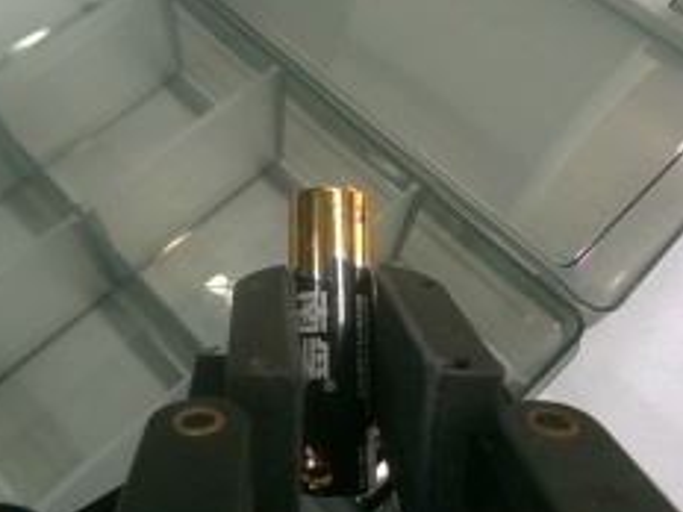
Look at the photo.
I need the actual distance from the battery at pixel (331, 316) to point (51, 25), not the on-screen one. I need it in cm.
about 17.9 cm
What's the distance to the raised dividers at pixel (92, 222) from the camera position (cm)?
about 14.5 cm
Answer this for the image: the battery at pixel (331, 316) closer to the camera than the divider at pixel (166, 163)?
yes
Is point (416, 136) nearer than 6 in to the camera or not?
no
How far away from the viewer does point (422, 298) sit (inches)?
about 3.7 in
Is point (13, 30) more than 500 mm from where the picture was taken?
no
